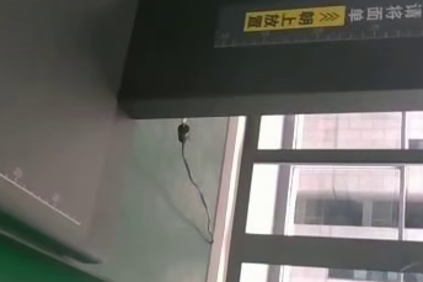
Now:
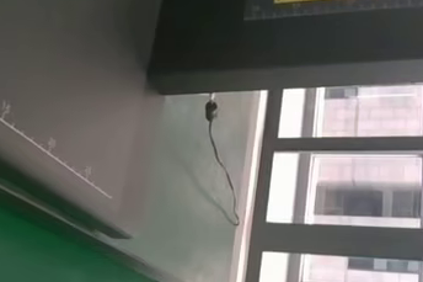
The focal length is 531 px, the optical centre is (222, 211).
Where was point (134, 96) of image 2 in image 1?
[104, 122]
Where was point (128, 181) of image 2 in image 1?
[98, 207]
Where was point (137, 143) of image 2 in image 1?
[107, 168]
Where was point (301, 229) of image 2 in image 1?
[281, 240]
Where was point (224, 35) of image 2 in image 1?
[195, 61]
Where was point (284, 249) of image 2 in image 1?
[264, 260]
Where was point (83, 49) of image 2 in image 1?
[51, 78]
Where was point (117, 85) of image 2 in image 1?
[87, 112]
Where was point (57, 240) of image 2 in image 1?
[26, 266]
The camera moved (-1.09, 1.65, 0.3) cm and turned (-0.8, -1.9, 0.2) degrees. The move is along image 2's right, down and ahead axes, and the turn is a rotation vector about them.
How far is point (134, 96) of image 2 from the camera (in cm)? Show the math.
Same point in image 1: (104, 122)
Lens distortion: small
Without the rotation = (104, 122) rotated by (0.8, 1.9, -0.2) degrees = (122, 115)
Parallax in y = 115 - 96 = 19 px
Pixels from centre = 115 - 211 = -96 px
Depth = (focal length × move down - pixels from centre × move ahead) / parallax = (531 × 1.65 - (-96) × 0.3) / 19 = (876.15 - (-28.8)) / 19 = 904.95 / 19 = 47.6 cm
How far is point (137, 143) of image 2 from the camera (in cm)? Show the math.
Same point in image 1: (107, 168)
Lens distortion: small
Without the rotation = (107, 168) rotated by (0.8, 1.9, -0.2) degrees = (125, 161)
Parallax in y = 161 - 143 = 18 px
Pixels from centre = 161 - 211 = -50 px
Depth = (focal length × move down - pixels from centre × move ahead) / parallax = (531 × 1.65 - (-50) × 0.3) / 18 = (876.15 - (-15)) / 18 = 891.15 / 18 = 49.5 cm
